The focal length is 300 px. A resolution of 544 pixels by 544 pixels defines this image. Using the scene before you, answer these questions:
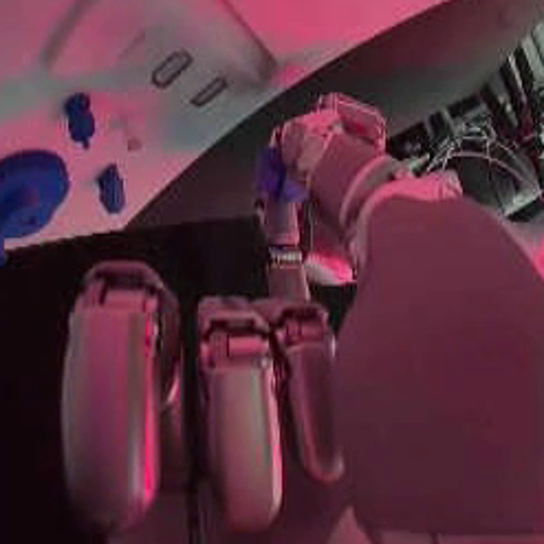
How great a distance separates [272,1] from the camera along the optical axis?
12.5cm

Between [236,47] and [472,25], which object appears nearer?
[236,47]

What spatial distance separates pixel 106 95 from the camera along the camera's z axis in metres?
0.139

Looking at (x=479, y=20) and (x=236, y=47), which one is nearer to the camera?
(x=236, y=47)

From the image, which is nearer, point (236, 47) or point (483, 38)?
point (236, 47)

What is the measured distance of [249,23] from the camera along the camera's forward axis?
13.4 cm

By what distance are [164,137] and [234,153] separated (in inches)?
4.41

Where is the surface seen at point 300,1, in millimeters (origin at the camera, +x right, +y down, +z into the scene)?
(9, -114, 132)

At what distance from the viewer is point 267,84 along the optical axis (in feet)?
0.685

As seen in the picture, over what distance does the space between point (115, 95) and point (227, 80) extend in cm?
6.8

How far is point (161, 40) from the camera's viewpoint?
0.391 feet

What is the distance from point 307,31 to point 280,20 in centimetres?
2.9

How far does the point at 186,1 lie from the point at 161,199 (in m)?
0.236

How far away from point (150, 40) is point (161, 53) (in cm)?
1.1

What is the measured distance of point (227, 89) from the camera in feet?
0.605

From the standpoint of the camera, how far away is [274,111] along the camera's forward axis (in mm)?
262

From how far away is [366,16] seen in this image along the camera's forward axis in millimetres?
167

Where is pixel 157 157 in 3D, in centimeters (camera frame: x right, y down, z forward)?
(-9.6, -7.3, 23.3)

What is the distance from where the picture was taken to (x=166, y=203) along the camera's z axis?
34.5cm

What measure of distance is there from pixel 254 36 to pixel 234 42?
0.038 ft

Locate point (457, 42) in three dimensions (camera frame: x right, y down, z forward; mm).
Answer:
(199, -216, 253)
